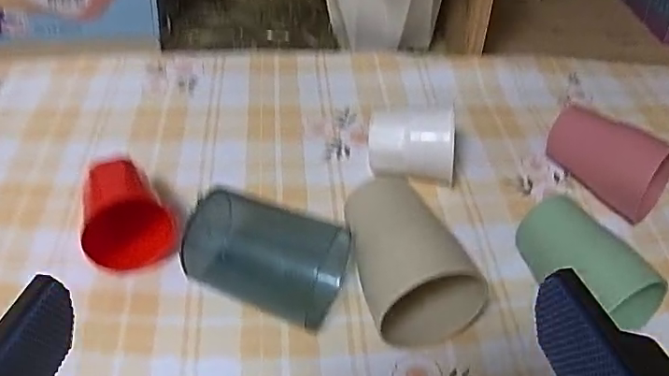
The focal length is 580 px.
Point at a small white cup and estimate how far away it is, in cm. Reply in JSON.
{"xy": [405, 141], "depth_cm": 43.4}
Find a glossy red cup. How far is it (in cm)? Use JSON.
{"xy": [130, 230], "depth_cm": 40.1}
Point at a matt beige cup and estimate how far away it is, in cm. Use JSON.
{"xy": [400, 284], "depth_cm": 31.0}
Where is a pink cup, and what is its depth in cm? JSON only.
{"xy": [619, 162], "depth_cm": 41.0}
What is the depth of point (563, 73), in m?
0.606
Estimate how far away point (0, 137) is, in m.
0.491
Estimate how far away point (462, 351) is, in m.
0.339
